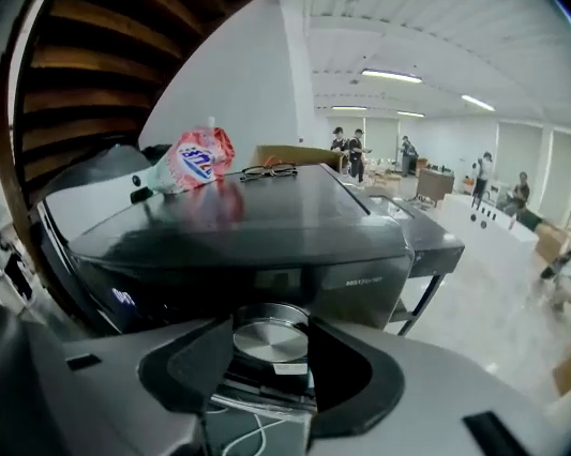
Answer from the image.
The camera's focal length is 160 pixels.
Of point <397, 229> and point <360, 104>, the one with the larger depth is point <360, 104>.
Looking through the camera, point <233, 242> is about 11.8 centimeters away.
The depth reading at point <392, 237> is 11.2 centimeters.
